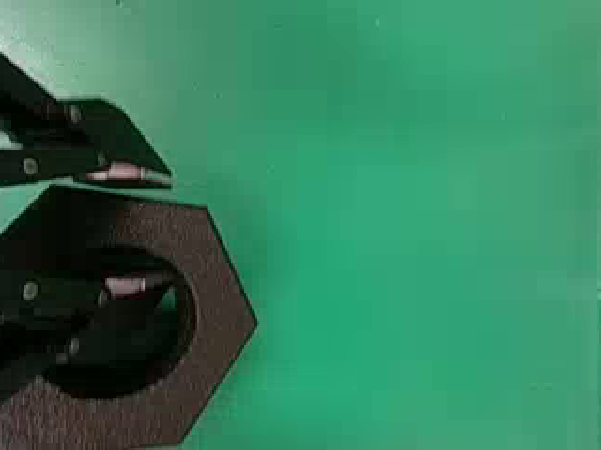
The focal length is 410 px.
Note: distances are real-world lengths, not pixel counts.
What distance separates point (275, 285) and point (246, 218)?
4.3cm

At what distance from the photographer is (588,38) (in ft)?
1.239

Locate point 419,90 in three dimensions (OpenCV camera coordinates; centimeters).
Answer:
(8.8, -9.9, 29.2)

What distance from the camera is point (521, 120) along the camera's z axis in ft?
1.075

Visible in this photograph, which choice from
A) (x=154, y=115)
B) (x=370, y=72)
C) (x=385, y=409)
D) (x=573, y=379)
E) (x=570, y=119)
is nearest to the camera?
(x=154, y=115)

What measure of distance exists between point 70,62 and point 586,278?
1.360 ft

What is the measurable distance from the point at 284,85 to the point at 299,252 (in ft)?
0.342

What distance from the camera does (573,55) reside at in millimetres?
365

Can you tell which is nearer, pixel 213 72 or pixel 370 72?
pixel 213 72

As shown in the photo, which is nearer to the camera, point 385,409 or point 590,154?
point 385,409

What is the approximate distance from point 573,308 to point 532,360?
0.068 meters

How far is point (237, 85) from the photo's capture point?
244 mm

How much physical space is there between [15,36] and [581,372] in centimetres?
45.4

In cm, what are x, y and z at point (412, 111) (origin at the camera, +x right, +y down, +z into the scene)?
(8.1, -8.2, 28.7)

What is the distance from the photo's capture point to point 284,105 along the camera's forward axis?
253mm

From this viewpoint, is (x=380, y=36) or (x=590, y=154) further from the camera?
(x=590, y=154)

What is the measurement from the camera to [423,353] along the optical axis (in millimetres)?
267

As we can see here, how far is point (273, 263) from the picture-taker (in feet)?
0.790

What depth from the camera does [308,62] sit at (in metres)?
0.262

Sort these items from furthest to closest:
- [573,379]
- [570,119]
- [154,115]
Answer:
[570,119] → [573,379] → [154,115]

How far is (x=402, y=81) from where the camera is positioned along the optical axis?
0.942 feet

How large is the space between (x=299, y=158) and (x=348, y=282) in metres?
0.083

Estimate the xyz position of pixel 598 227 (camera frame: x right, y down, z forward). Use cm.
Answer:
(27.6, 0.3, 35.1)
